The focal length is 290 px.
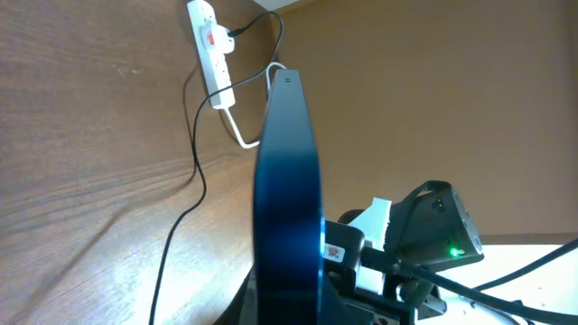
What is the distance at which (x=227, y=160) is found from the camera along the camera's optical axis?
1.943 feet

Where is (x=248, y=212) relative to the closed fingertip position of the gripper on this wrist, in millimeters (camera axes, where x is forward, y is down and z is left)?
(548, 75, 88)

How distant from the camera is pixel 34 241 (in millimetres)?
271

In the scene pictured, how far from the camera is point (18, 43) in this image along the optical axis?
283 mm

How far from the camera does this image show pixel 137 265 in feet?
1.21

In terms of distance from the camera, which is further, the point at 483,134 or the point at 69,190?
the point at 483,134

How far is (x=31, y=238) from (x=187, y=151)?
0.24 m

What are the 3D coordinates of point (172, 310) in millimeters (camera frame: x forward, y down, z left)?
(408, 206, 165)

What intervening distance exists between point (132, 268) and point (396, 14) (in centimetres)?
84.0

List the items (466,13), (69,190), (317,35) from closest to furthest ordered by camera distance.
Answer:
(69,190), (466,13), (317,35)

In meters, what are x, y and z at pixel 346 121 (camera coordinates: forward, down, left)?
(0.895, -0.127, -0.173)

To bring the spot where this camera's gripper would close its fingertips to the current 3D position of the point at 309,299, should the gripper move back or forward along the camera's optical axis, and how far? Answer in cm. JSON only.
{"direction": "back", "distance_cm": 3.7}

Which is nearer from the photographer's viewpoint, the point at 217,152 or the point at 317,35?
the point at 217,152

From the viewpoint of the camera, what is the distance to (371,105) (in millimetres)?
859

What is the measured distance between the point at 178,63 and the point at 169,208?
246 mm

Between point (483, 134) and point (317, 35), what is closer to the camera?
point (483, 134)

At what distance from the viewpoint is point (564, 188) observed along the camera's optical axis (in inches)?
29.14

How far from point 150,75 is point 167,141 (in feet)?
0.33

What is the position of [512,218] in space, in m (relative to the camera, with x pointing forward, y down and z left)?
(0.794, 0.153, -0.610)

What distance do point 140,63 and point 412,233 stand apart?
0.41 metres

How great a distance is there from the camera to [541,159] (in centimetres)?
74.4

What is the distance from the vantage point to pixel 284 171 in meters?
0.06

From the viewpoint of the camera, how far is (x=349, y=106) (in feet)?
2.90

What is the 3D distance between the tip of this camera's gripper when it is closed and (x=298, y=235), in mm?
43

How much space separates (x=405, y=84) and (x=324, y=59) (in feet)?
0.80

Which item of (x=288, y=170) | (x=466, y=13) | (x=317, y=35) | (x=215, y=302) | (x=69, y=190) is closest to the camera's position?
(x=288, y=170)

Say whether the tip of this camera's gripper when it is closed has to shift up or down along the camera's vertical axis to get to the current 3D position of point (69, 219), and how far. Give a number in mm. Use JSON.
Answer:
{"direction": "down", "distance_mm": 25}
